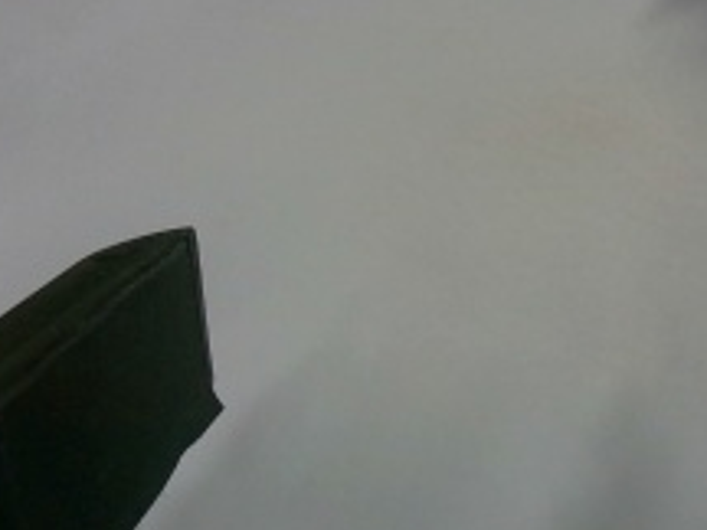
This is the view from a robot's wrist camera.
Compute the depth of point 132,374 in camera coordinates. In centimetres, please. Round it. 8 cm.
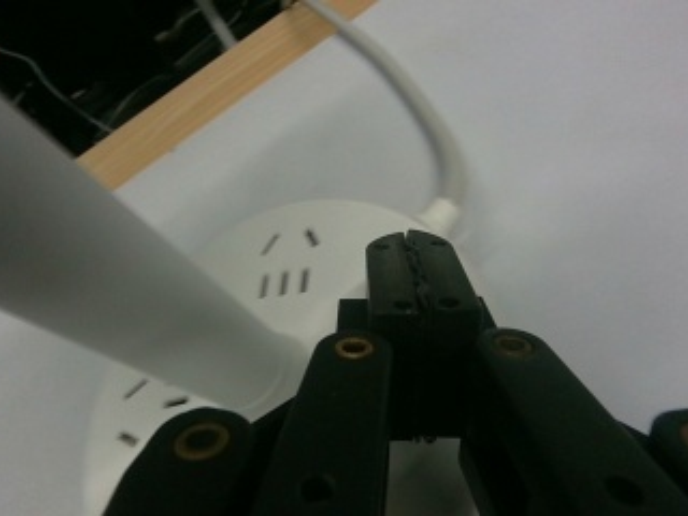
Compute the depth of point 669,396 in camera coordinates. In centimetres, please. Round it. 11 cm.
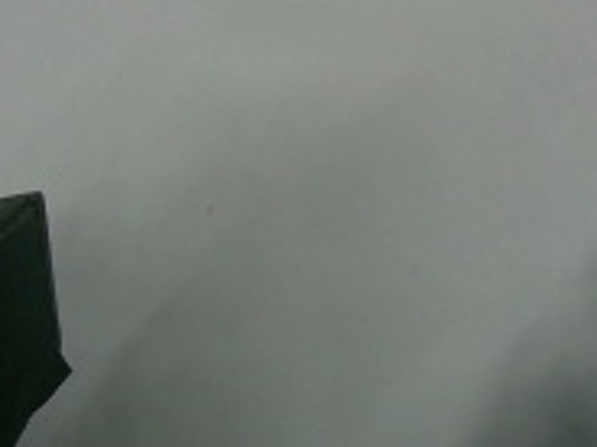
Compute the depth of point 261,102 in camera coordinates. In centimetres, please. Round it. 13 cm.
